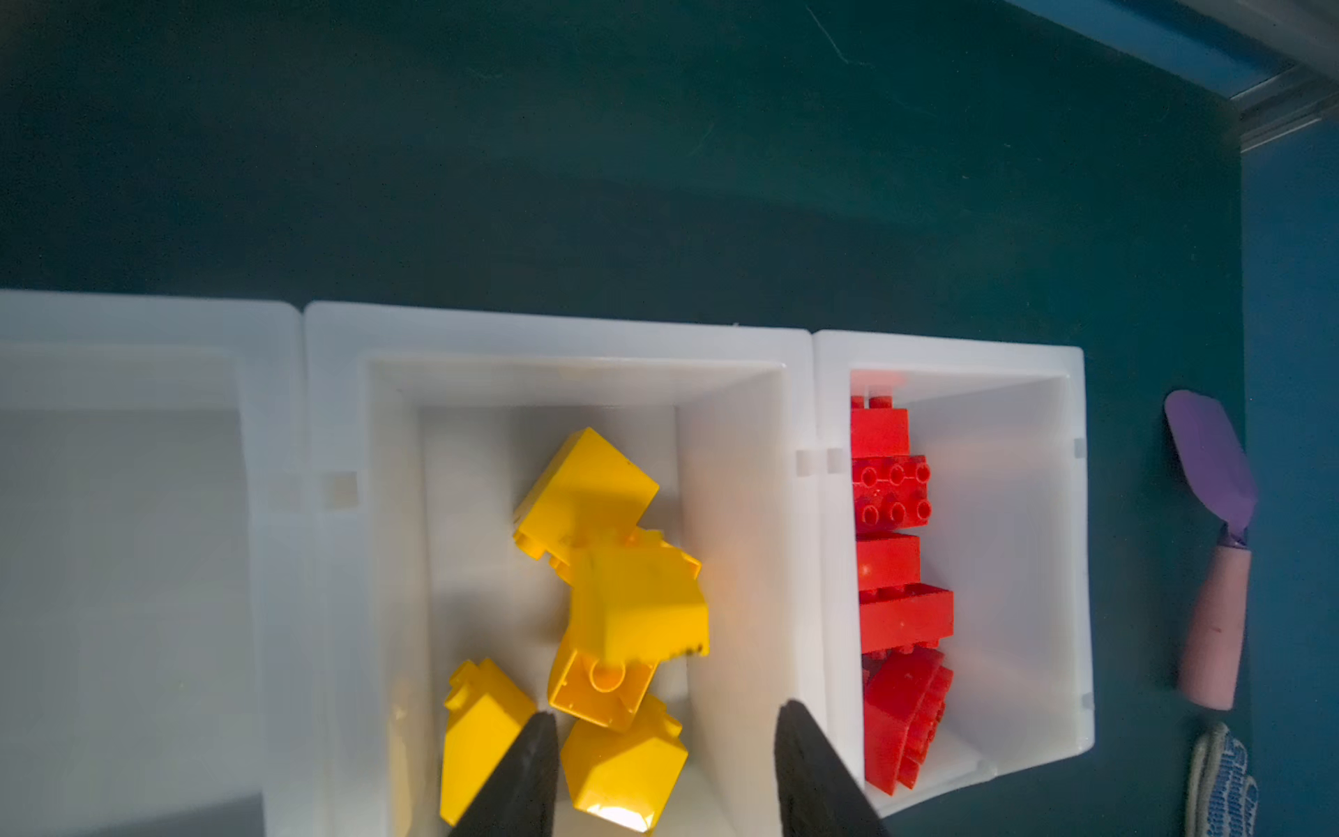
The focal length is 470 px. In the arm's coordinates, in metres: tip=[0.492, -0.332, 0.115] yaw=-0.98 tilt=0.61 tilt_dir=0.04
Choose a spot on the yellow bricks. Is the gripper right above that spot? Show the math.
Yellow bricks: at (616, 580)
Where the gripper would land: (604, 658)
Error right in the picture ≈ 0.006 m
Error up in the picture ≈ 0.019 m
Picture right, in the arm's axes = (cos(yaw), sin(yaw)) = (cos(-0.98), sin(-0.98)) = (0.557, -0.830)
Picture up, in the arm's axes = (-sin(yaw), cos(yaw)) = (0.830, 0.557)
Move = error right · picture right + error up · picture up = 0.006 · (0.557, -0.830) + 0.019 · (0.830, 0.557) = (0.019, 0.006) m
New position = tip + move = (0.492, -0.332) + (0.019, 0.006) = (0.511, -0.326) m
Distance to move = √(0.019² + 0.006²) = 0.01992 m
Lined up (within 0.02 m)? 0.01992 < 0.02, so yes
